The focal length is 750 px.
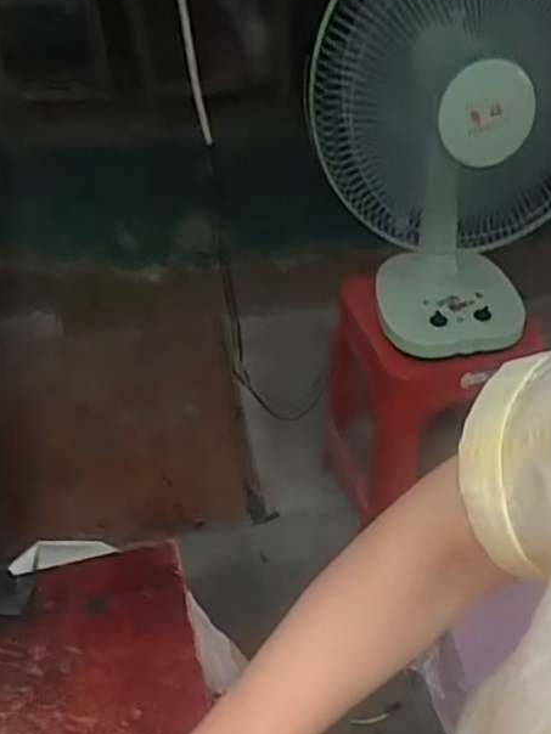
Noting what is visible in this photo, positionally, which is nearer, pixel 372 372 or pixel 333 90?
pixel 333 90

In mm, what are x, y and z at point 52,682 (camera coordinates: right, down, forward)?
(-147, 208, 489)

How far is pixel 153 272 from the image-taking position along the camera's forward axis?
1938 millimetres

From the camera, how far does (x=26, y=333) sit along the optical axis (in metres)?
1.98

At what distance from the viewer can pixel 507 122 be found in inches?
38.16

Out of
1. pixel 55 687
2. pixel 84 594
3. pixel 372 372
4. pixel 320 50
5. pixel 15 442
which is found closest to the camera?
pixel 55 687

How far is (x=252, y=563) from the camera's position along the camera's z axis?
1534mm

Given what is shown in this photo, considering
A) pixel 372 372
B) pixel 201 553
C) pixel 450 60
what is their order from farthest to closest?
pixel 201 553
pixel 372 372
pixel 450 60

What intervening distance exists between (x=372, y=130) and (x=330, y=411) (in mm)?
557

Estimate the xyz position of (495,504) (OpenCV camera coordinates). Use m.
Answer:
(0.096, 0.060, 0.316)

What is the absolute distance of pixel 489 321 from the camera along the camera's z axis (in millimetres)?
1185

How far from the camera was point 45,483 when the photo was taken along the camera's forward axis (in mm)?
1895

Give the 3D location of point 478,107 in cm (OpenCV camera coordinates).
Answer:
(24.2, -29.7, 93.9)

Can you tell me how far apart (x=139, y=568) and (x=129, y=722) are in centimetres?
11.6

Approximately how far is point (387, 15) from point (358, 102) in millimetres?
122

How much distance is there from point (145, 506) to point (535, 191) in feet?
3.22

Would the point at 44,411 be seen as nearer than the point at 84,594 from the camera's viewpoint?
No

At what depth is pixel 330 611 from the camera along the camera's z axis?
37.0cm

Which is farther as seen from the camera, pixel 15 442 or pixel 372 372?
pixel 15 442

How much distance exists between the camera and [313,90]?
98.8 centimetres

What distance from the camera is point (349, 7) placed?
92.2cm

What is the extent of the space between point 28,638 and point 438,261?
2.948 ft

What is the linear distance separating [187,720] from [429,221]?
0.92m
